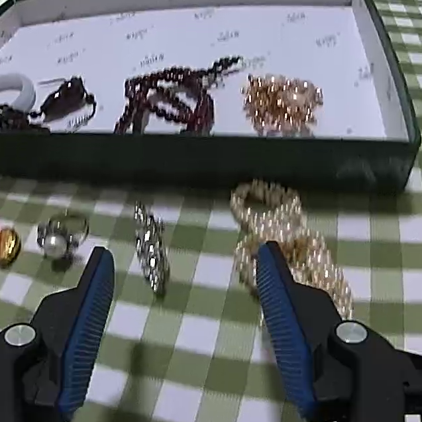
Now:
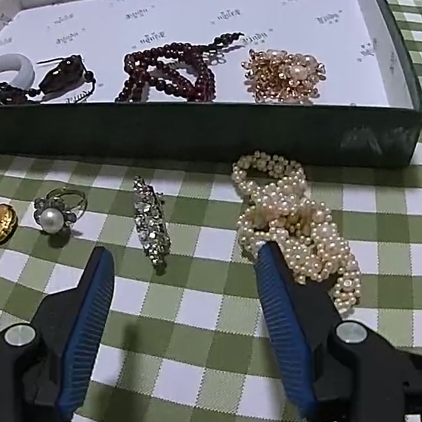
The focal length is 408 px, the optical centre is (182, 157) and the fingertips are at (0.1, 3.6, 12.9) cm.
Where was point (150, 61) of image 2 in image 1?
[150, 85]
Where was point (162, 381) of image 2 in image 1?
[162, 403]
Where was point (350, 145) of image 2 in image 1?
[345, 174]
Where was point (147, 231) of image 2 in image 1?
[147, 257]
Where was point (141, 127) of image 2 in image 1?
[141, 154]
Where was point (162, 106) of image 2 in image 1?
[162, 135]
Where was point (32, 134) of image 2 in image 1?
[33, 158]
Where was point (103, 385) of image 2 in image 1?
[105, 406]
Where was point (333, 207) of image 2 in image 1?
[328, 234]
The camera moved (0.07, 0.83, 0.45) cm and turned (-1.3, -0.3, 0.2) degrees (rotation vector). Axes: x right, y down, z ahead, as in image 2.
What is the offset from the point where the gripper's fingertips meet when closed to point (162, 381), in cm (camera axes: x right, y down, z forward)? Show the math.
Same point in image 1: (162, 403)
Lens distortion: too large to triangulate
Depth by eye: about 12.3 cm
Right of the camera: about -0.7 cm
Down from the camera: about 7.6 cm
Offset = (right, down, depth) - fingertips = (-0.7, 7.6, 12.3) - (0.1, 3.6, 12.9) = (-0.8, 4.0, -0.6) cm
Would closing now pinch that exact spot? no
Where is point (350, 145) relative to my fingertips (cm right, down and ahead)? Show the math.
Same point in image 1: (345, 174)
Lens distortion: too large to triangulate
Depth by eye: about 16.3 cm
Right of the camera: about 7.2 cm
Down from the camera: about -0.5 cm
Offset = (right, down, depth) - fingertips = (7.2, -0.5, 16.3) - (0.1, 3.6, 12.9) = (7.1, -4.1, 3.4) cm
Would closing now pinch that exact spot? no
